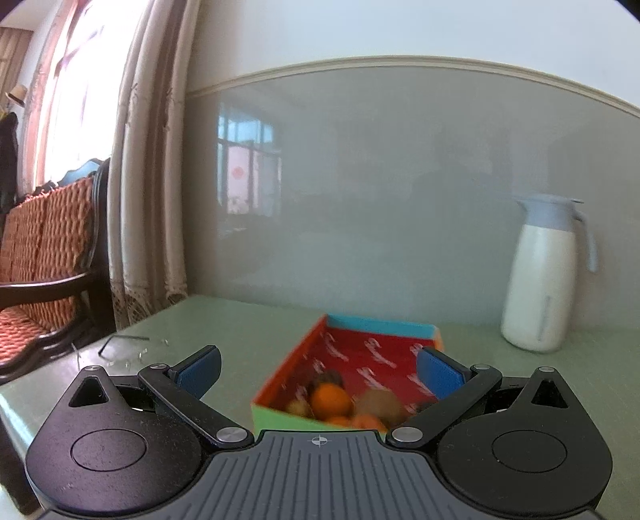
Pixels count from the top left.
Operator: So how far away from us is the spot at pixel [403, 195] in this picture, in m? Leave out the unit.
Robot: 0.551
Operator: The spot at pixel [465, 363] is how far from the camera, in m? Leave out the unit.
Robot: 0.399
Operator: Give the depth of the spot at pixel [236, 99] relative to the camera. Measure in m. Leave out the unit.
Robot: 0.619
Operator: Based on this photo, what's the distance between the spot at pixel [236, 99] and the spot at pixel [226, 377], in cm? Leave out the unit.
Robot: 62.7
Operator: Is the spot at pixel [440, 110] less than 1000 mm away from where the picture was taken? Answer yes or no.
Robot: yes
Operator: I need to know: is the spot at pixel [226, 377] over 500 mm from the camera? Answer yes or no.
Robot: no
